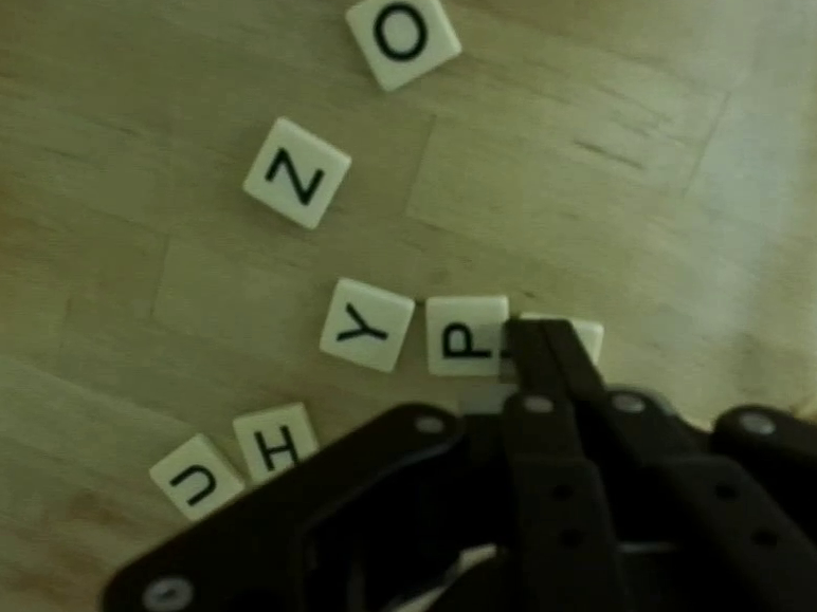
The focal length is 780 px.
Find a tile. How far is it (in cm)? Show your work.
Location: (399, 19)
Opposite edges: (363, 50), (444, 10)
Size in the image = √((444 - 363)² + (50 - 10)²) = 90 px
True size ≈ 1.9 cm
Depth = focal length · true size / size in the image = 780 · 1.9 / 90 = 16.5 cm
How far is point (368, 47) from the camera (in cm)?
16.4
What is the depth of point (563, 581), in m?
0.079
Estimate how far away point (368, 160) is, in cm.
17.4
